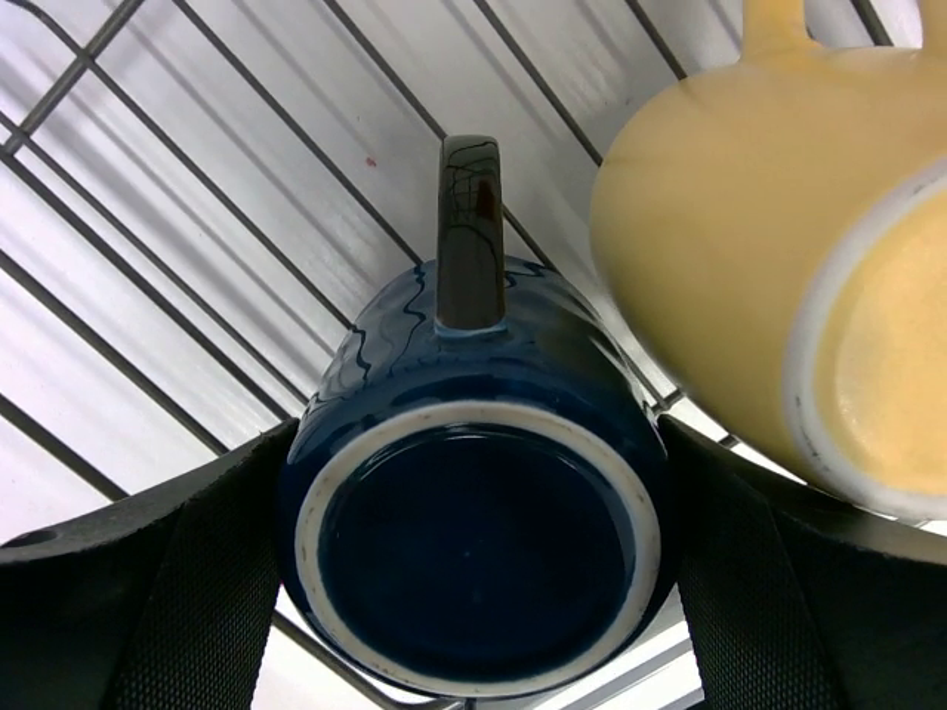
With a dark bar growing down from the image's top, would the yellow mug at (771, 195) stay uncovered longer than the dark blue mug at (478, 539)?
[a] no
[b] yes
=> [a]
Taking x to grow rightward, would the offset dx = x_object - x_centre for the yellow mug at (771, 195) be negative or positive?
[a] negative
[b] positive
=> [b]
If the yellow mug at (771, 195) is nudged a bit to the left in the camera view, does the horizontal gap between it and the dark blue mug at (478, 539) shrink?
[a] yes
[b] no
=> [a]
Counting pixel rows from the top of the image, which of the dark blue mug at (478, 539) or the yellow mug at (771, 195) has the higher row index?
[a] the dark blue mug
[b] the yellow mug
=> [a]
